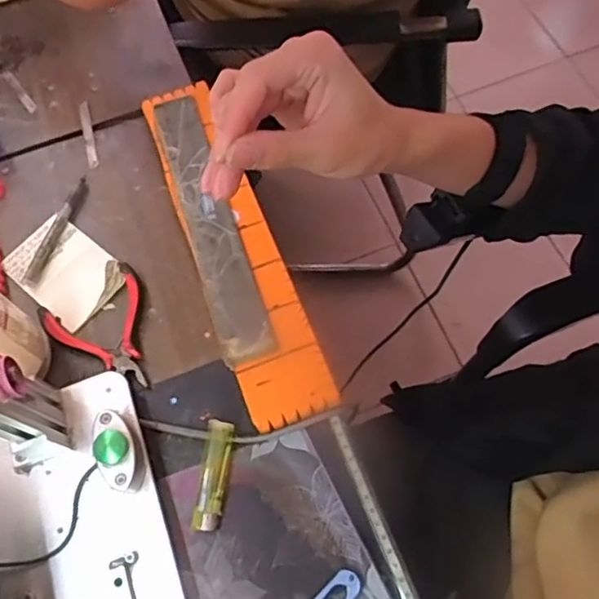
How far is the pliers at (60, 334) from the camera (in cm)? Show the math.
Edges: (123, 263), (123, 374)
Real size across the view ≈ 9.3 cm
Apparent size = 374 - 263 = 111 px
Focal length ≈ 600 px
Depth = focal length * real size / apparent size = 600 * 9.3 / 111 = 50.3 cm
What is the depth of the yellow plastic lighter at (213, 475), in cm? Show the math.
Edges: (222, 421), (204, 531)
Real size across the view ≈ 8.5 cm
Apparent size = sqrt((222 - 204)^2 + (531 - 421)^2) = 111 px
Depth = focal length * real size / apparent size = 600 * 8.5 / 111 = 45.9 cm
